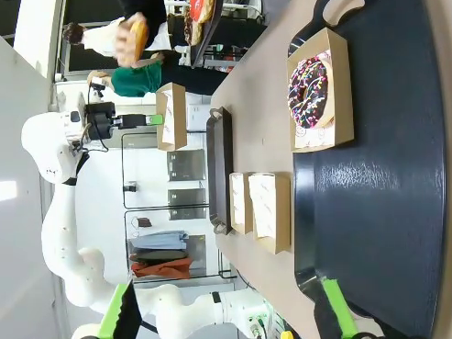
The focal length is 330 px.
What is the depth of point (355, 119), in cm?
36.3
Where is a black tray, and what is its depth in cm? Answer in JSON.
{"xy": [225, 164], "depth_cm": 98.3}
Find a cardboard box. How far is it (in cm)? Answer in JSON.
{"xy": [170, 96], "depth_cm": 68.7}
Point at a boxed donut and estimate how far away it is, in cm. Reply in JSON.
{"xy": [319, 73], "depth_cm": 36.8}
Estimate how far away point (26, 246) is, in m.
3.302
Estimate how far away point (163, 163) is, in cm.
455.3
